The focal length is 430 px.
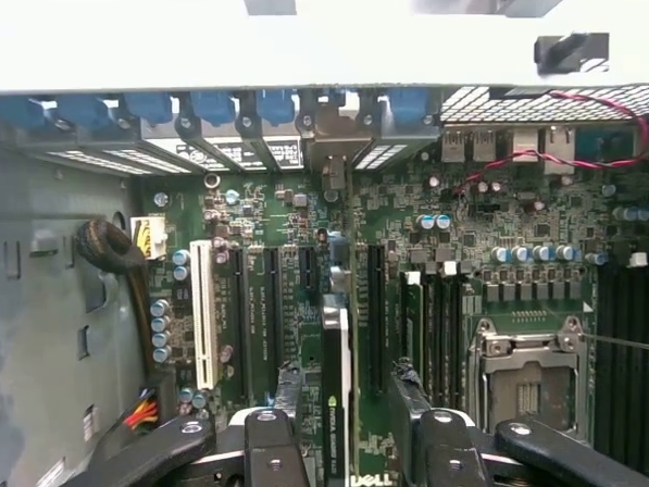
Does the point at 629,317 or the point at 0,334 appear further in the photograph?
the point at 629,317

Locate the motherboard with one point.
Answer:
(469, 257)

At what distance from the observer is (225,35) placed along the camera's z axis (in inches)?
4.06

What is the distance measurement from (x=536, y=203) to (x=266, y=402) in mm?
199

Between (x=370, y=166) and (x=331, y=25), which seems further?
(x=370, y=166)

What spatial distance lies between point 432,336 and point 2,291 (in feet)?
0.703

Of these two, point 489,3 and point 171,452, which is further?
point 489,3

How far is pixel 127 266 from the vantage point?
20.1 cm

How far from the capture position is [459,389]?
0.857ft

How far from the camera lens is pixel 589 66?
0.351 ft

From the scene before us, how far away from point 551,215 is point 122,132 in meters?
0.238

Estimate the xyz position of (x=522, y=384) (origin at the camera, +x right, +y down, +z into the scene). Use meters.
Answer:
(0.123, 0.088, 0.263)

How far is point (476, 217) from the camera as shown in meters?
0.258

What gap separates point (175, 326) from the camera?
0.837 ft

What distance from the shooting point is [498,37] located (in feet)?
0.343

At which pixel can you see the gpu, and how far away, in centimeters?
(336, 403), 19.4 centimeters

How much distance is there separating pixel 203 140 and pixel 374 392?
0.184 metres

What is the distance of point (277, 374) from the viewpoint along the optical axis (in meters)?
0.259

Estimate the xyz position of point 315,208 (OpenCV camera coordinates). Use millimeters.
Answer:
(-5, -21, 255)
